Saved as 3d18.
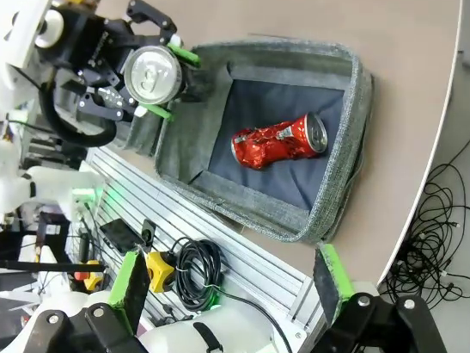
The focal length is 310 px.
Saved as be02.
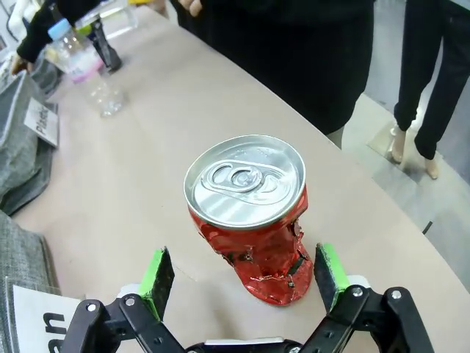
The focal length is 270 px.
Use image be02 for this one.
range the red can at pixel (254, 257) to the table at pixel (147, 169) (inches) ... 8.4
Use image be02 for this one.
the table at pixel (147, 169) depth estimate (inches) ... 12.0
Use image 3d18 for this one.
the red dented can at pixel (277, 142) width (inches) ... 1.9
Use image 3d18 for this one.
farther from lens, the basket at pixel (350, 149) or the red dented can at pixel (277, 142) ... red dented can
